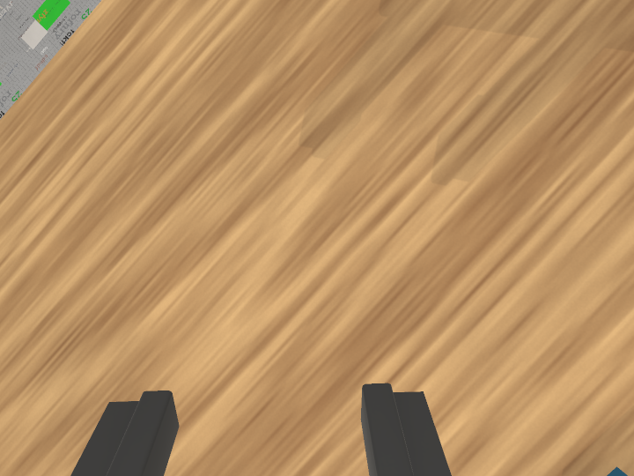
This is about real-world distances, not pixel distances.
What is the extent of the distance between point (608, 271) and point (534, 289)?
0.081 feet

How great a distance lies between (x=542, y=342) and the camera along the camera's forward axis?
5.86 inches

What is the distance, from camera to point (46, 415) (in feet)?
0.605

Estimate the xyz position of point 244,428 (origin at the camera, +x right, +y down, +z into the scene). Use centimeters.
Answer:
(-2.8, 7.4, 16.6)

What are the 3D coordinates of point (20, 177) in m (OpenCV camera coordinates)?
(-0.140, -0.029, 0.204)

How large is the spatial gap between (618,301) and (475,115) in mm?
82

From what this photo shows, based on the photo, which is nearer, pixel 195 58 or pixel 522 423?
pixel 522 423

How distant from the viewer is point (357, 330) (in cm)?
16.2

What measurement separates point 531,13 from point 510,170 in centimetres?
6.2

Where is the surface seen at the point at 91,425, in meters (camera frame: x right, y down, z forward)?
(-0.094, 0.078, 0.180)

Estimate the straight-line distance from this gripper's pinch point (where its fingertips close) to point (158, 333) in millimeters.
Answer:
95

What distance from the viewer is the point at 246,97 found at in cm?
18.5

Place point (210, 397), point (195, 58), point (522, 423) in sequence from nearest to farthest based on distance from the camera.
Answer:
point (522, 423)
point (210, 397)
point (195, 58)

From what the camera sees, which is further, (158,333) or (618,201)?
(158,333)

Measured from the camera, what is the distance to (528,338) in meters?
0.150

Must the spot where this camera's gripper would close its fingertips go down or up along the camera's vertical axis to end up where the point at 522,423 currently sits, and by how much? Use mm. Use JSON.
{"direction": "down", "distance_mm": 24}

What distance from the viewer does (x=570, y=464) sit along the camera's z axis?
142 millimetres

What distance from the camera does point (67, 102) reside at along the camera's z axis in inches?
8.03

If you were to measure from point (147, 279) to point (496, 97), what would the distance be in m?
0.158

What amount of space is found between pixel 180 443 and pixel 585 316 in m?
0.157

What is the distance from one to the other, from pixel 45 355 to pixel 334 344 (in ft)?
0.421

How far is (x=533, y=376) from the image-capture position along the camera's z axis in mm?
148

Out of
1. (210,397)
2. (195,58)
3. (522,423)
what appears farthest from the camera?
(195,58)

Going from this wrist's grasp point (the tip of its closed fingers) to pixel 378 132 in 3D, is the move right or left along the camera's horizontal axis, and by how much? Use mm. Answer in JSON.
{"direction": "right", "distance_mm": 35}

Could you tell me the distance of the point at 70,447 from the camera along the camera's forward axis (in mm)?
180

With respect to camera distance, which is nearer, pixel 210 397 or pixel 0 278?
pixel 210 397

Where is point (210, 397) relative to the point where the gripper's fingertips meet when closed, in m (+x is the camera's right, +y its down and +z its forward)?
(-0.031, 0.024, 0.070)
